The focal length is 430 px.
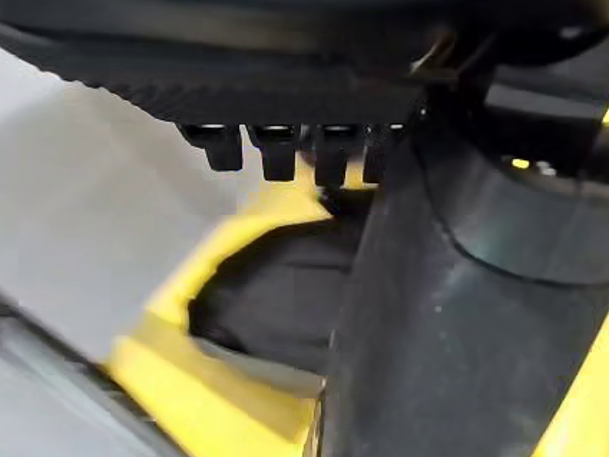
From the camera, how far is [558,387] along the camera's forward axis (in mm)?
73

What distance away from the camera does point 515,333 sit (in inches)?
2.64

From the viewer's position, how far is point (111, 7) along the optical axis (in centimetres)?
5.2

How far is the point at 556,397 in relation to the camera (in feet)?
0.24

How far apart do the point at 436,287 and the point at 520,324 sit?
14 mm

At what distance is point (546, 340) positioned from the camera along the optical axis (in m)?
0.07

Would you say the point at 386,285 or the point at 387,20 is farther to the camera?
the point at 386,285

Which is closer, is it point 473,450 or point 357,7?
point 357,7

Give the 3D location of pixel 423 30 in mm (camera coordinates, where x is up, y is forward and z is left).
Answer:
(25, 55, -15)

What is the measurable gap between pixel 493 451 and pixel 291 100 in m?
0.07

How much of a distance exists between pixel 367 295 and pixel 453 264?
2.2cm

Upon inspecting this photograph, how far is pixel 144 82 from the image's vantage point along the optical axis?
6.5 centimetres

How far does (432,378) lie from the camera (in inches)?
2.91

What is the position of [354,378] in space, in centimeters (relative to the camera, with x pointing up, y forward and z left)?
(-3.0, 8.7, -1.0)

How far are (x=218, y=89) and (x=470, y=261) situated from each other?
48 millimetres

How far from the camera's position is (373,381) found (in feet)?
0.27

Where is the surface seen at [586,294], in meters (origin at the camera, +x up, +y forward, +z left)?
(-0.010, 0.063, -0.041)

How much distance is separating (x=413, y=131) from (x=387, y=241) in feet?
0.06

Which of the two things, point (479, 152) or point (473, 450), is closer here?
point (479, 152)

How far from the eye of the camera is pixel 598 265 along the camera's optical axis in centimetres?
6.1

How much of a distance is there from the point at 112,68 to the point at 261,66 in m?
0.02
